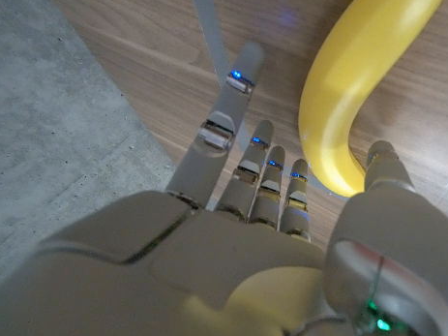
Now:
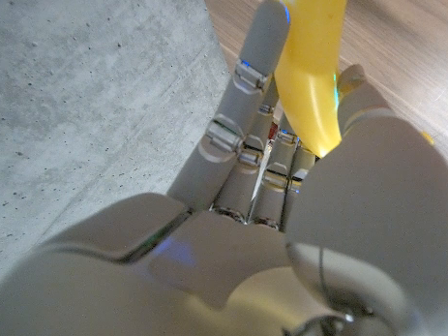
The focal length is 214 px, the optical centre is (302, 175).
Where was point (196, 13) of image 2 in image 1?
[107, 98]
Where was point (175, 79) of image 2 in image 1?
[77, 179]
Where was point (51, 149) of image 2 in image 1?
out of view
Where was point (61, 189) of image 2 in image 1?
out of view
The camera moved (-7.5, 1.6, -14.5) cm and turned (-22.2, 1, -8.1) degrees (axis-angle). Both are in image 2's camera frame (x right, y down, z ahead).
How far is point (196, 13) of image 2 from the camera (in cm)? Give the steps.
Same point in image 1: (107, 98)
Lens distortion: small, but non-square pixels can throw off triangulation
Depth by eye ≈ 38.3 cm
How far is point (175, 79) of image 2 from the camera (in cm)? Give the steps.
Same point in image 1: (77, 179)
Lens distortion: small, but non-square pixels can throw off triangulation
Depth by eye ≈ 42.8 cm
